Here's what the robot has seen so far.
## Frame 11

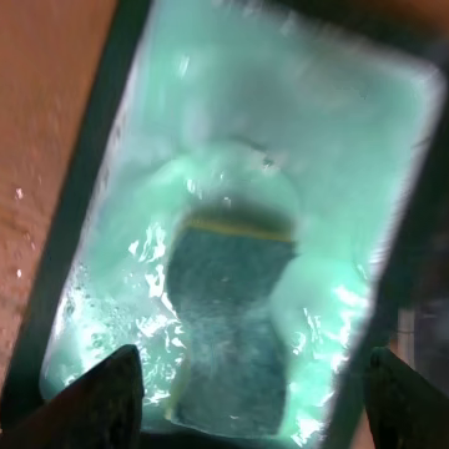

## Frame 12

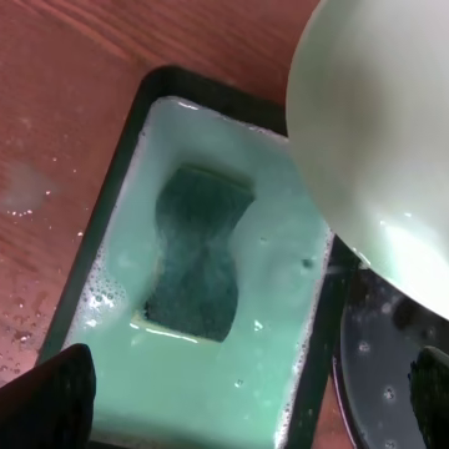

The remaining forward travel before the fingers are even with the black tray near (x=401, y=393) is 16.7cm.
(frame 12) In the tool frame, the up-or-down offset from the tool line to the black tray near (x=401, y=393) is 19.8cm down.
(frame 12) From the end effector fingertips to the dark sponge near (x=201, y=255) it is 21.3cm.
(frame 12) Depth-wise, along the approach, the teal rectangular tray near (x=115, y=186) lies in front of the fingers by 20.9cm.
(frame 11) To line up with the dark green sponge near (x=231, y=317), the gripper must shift left.
